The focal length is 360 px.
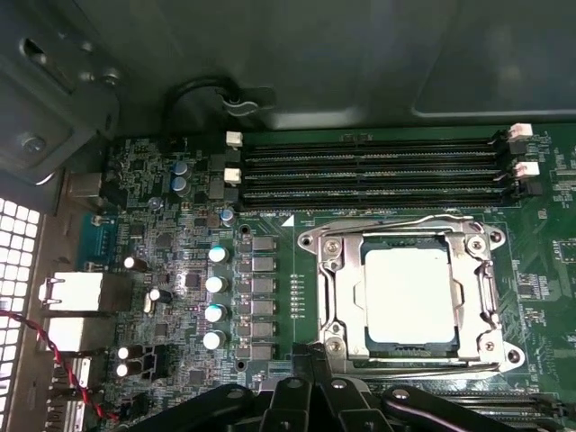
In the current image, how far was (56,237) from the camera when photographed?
0.534ft

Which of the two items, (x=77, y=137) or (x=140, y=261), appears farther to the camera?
(x=140, y=261)

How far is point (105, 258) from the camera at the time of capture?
7.27 inches

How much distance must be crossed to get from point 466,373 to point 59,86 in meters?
0.205

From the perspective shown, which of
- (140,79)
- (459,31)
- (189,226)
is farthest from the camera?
(189,226)

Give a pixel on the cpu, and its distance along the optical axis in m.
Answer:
(407, 295), 0.165 m

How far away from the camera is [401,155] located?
0.621 feet

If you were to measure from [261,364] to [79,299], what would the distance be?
0.086 meters

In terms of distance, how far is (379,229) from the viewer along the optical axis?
17.7cm

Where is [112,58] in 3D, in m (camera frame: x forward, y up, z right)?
(0.146, 0.067, -0.073)

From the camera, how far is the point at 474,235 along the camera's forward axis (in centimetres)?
17.3

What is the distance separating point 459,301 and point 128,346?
0.514 feet

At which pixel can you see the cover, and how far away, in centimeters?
(349,297), 16.8 centimeters

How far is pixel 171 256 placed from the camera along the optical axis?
18.5 centimetres

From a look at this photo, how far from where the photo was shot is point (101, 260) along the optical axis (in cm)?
18.4

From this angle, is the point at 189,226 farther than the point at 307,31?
Yes

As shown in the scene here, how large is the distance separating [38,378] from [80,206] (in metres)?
0.079

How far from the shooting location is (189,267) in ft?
0.601

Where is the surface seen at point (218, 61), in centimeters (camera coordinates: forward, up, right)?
(15.3, 6.8, -3.0)
